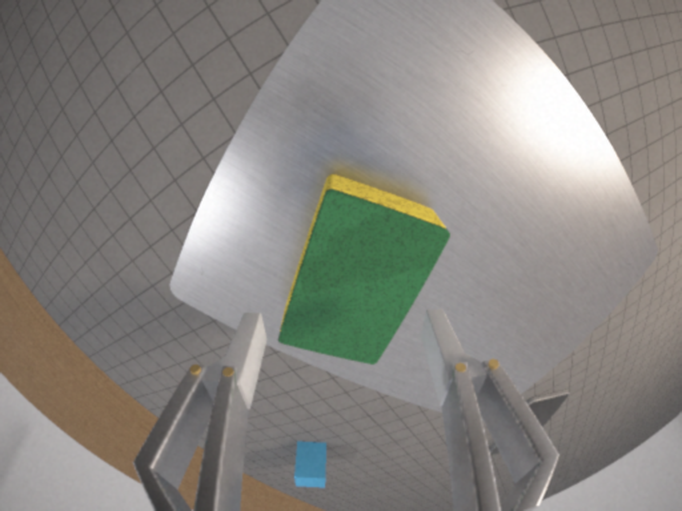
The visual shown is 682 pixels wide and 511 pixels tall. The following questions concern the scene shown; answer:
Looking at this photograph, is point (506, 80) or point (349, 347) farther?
point (349, 347)

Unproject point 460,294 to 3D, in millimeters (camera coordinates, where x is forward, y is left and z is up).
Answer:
(232, -94, -31)

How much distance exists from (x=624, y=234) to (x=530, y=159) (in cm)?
14.5

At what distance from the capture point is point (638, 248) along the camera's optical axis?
21.2 cm

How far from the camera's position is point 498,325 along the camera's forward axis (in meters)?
0.250

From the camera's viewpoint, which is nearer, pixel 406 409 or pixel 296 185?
pixel 296 185

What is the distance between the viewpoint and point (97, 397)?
1731 millimetres

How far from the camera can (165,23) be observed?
133 millimetres

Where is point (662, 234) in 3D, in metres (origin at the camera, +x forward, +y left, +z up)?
(0.205, -0.345, 0.022)

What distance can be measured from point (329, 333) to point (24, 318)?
2561 millimetres

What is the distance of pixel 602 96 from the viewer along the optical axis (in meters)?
0.150

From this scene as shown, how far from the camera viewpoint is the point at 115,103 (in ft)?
0.507

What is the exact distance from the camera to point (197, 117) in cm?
16.5

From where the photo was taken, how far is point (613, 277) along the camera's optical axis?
228mm

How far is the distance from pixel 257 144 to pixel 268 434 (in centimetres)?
33.8

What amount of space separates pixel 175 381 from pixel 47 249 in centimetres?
19.6

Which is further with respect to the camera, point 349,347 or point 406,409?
point 406,409
